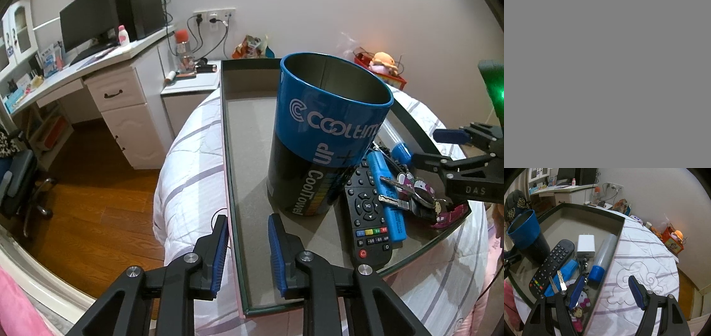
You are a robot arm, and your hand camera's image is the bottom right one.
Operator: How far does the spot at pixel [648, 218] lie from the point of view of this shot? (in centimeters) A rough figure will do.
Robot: About 86 centimeters.
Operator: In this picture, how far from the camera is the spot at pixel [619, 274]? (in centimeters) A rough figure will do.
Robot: About 17 centimeters.
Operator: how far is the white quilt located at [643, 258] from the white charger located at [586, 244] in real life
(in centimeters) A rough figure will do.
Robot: About 16 centimeters.
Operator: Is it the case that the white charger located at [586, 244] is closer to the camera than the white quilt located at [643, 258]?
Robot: Yes.
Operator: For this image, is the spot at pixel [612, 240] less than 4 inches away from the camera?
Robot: No.
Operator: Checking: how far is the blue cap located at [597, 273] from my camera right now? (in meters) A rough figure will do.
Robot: About 0.14 meters.
